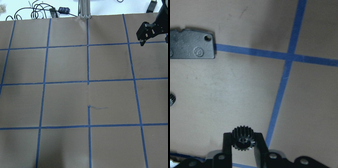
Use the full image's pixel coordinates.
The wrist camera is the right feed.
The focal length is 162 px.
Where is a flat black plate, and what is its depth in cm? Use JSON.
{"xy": [183, 43], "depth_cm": 22.2}
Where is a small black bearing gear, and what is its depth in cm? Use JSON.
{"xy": [242, 135], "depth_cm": 14.5}
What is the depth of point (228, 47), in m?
0.227
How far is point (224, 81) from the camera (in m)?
0.251
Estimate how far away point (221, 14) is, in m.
0.210
